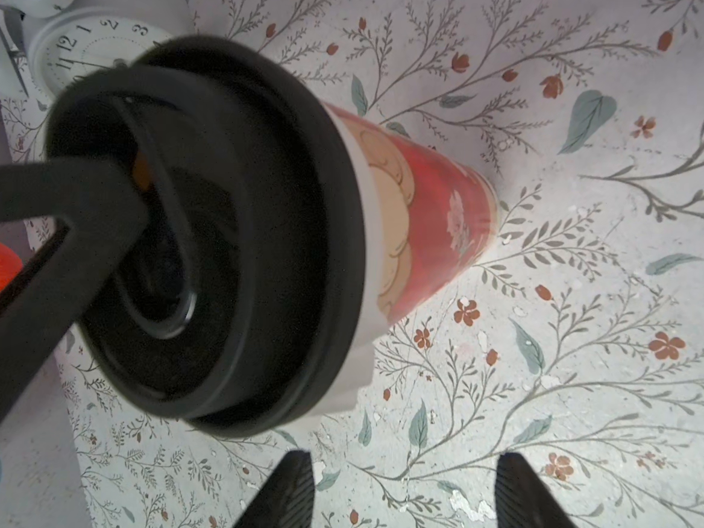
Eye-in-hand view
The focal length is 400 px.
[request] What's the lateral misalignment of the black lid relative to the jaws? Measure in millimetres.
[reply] Close to 51 millimetres to the left.
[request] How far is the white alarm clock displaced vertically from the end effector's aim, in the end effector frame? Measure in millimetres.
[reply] That's 101 millimetres up, gripper frame.
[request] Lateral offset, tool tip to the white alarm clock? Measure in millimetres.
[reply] Probably 194 millimetres to the left.
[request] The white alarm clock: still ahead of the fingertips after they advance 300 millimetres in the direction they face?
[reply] No
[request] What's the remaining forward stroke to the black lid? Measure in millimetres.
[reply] About 5 millimetres along the axis.
